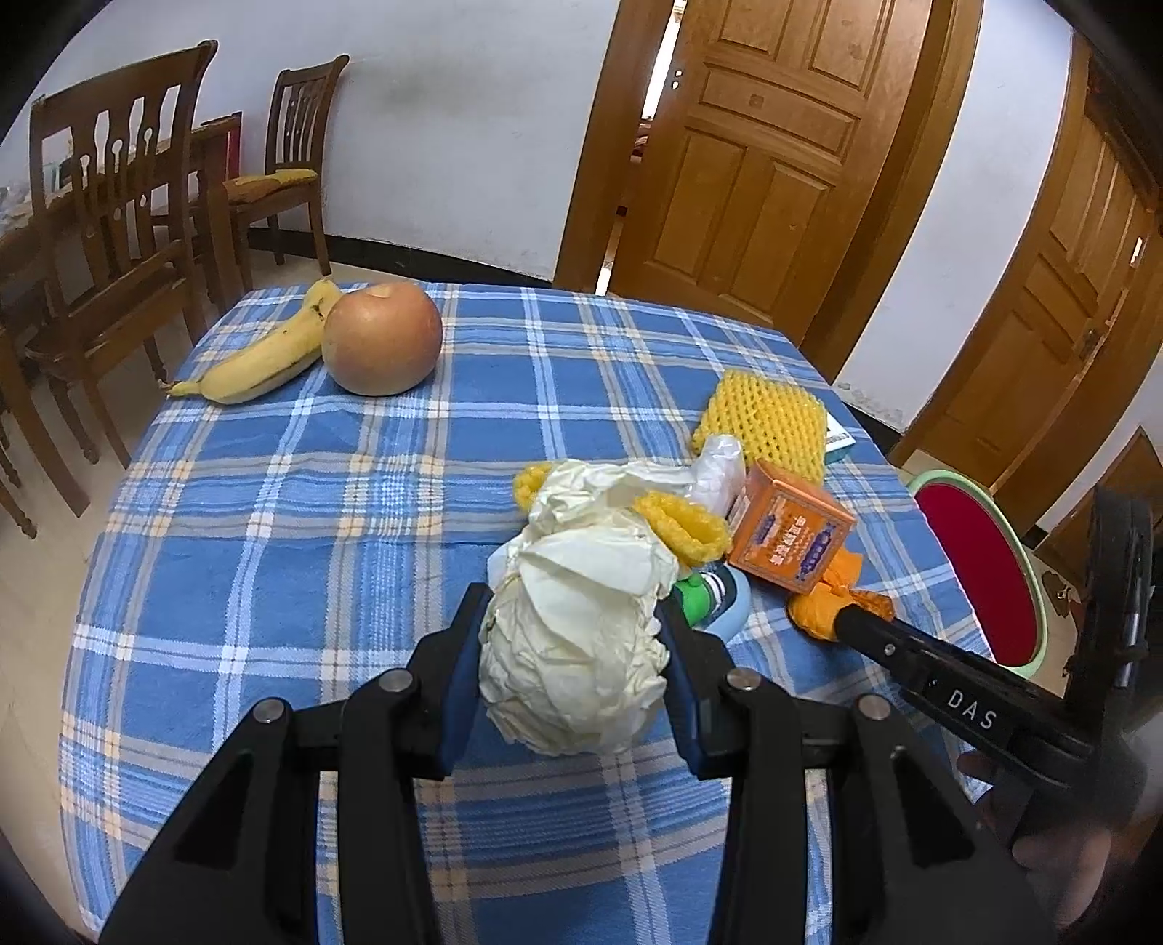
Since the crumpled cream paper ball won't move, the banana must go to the right in the image to meet it.
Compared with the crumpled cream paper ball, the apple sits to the left in the photo.
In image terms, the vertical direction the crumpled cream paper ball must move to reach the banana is up.
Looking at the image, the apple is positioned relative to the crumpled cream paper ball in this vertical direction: up.
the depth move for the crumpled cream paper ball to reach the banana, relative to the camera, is farther
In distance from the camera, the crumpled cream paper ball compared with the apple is closer.
